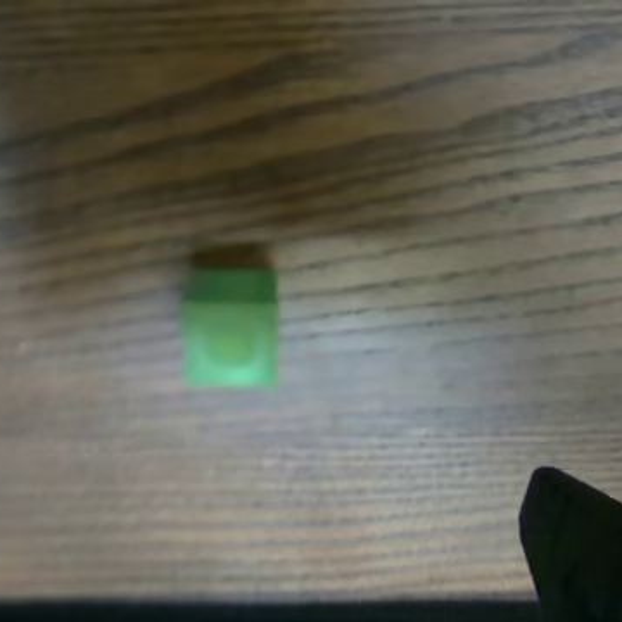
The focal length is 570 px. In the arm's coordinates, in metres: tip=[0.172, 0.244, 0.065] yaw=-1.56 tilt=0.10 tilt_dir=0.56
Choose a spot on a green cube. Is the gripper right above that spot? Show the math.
Green cube: at (230, 329)
Where the gripper would land: (263, 345)
Error right in the picture ~ -0.009 m
Error up in the picture ~ 0.004 m
Picture right, in the arm's axes = (cos(yaw), sin(yaw)) = (cos(-1.56), sin(-1.56)) = (0.011, -1.000)
Picture up, in the arm's axes = (-sin(yaw), cos(yaw)) = (1.000, 0.011)
Move = error right * picture right + error up * picture up = -0.009 * (0.011, -1.000) + 0.004 * (1.000, 0.011) = (0.004, 0.009) m
Target = tip + move = (0.172, 0.244) + (0.004, 0.009) = (0.176, 0.253) m
Distance to move = sqrt(0.004**2 + 0.009**2) = 0.010 m
Lined up (within 0.02 m)? 0.010 < 0.02, so yes
